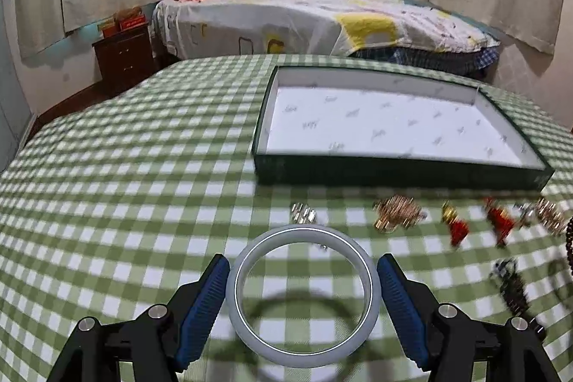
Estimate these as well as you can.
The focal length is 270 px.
[request] Sliding the camera sideways to centre the gold brooch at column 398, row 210, which way should it move, right or left?
[reply] right
[request] If this photo were printed on thin paper and viewed from the printed side, on which side would the gold brooch be: right or left?
[reply] right
